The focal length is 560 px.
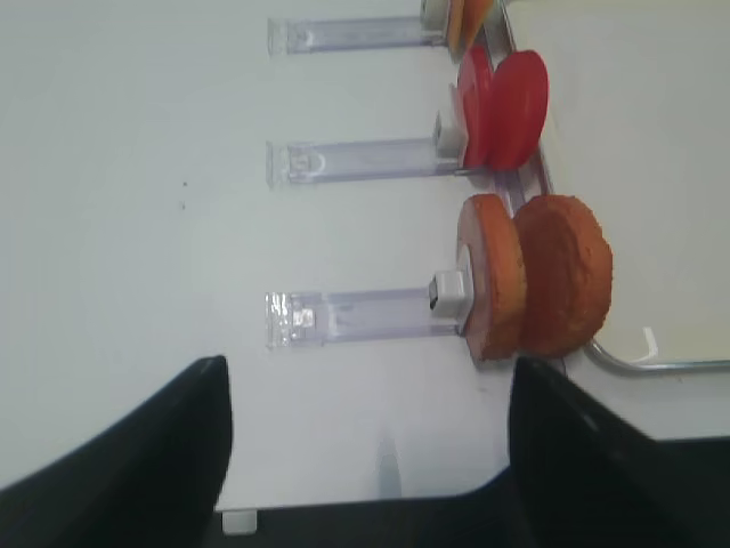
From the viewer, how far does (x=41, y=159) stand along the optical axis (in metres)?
0.429

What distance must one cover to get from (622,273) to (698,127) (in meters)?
0.152

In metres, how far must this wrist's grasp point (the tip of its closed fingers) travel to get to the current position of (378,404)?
0.234

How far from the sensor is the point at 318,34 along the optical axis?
0.494 meters

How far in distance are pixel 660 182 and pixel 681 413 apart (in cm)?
17.1

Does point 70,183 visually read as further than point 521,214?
Yes

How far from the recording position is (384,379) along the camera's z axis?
0.351 metres

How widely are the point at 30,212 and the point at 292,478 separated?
0.268 metres

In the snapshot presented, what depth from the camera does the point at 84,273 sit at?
38.4 cm

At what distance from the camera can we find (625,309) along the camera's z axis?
1.227 feet

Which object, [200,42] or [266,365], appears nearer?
[266,365]

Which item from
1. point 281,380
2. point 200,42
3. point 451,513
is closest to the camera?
point 451,513

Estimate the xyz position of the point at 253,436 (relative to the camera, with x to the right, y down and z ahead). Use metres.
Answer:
(-0.067, 0.113, 0.336)

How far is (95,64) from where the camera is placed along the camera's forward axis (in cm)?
47.5

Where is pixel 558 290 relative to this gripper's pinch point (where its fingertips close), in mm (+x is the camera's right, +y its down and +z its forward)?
(101, -6, 178)

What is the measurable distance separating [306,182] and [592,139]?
0.226 metres

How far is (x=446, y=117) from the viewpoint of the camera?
39.6 cm

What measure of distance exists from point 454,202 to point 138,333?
23.6 centimetres

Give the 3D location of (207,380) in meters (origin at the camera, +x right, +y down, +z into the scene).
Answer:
(-0.030, 0.025, 0.106)

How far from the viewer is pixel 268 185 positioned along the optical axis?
1.373ft

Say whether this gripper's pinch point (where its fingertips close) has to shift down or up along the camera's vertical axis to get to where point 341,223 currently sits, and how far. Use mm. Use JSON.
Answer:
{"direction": "up", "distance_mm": 46}

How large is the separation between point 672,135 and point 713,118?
40 mm

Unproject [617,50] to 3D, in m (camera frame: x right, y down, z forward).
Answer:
(0.216, -0.170, 0.483)

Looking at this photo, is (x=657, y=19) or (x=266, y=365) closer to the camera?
(x=266, y=365)

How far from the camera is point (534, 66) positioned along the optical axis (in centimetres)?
36.3

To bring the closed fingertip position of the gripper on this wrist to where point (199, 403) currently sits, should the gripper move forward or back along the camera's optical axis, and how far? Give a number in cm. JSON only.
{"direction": "back", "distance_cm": 1.9}

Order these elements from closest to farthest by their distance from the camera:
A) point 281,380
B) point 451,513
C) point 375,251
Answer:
point 451,513
point 281,380
point 375,251
